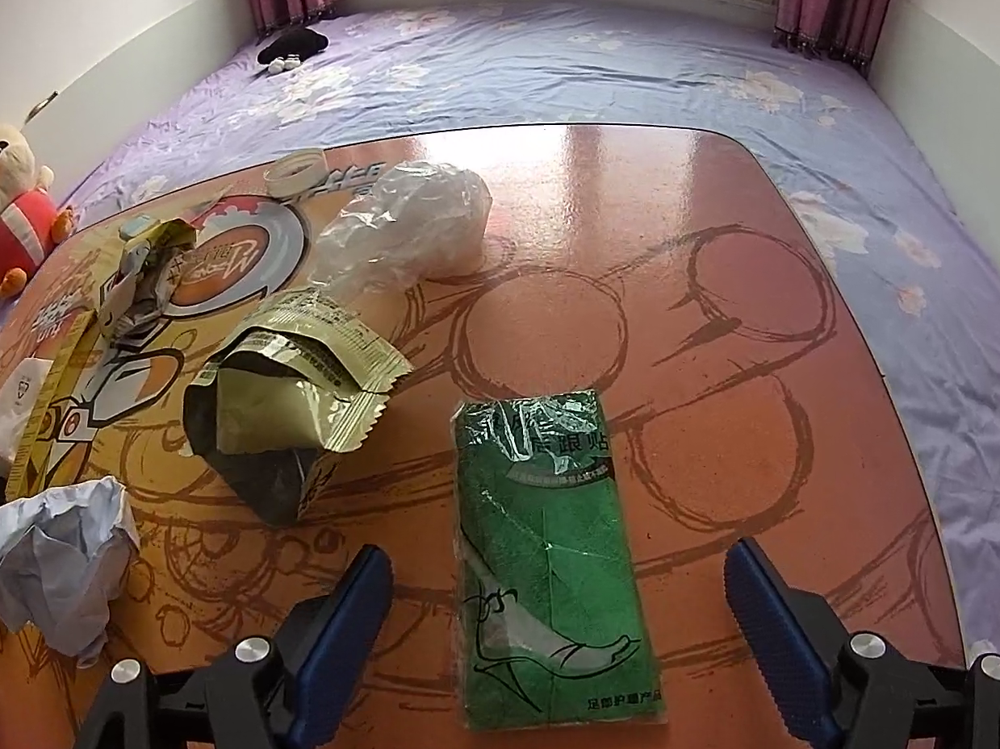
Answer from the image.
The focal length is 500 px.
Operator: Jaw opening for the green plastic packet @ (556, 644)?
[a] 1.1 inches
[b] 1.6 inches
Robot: [b]
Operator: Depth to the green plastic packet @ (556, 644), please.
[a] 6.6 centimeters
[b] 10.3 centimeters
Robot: [b]
